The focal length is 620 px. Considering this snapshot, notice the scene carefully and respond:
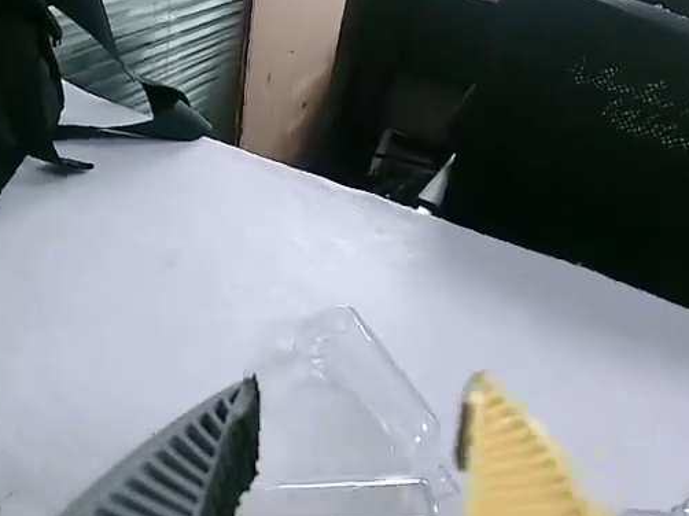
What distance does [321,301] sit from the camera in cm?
38.1

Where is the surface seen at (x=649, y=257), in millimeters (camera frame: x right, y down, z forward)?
(264, -1, 554)

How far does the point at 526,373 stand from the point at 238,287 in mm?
179

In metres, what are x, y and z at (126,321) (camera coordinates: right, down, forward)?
(-0.119, 0.035, 0.333)

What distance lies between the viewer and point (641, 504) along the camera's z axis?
31.3cm

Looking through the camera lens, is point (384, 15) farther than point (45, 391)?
Yes

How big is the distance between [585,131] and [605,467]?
283 millimetres

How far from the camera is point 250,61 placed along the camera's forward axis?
0.946 m

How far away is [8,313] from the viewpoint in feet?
1.044

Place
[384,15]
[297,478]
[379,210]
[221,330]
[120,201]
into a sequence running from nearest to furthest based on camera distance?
[297,478], [221,330], [120,201], [379,210], [384,15]

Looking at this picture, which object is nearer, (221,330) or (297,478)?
(297,478)

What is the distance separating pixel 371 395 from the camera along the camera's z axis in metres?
0.329

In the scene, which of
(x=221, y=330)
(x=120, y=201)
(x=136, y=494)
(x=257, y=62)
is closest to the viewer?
(x=136, y=494)

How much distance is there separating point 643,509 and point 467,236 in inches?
8.81

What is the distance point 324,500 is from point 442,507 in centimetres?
5.5

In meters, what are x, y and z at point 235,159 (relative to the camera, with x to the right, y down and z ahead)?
(-0.087, -0.079, 0.491)

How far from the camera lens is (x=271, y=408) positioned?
1.012ft

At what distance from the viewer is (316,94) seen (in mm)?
1253

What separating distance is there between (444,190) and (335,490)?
48.8 cm

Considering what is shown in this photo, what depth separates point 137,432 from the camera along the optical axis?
28.1 centimetres

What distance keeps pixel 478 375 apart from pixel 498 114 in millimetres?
260

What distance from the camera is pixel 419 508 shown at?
0.284 meters

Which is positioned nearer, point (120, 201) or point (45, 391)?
point (45, 391)
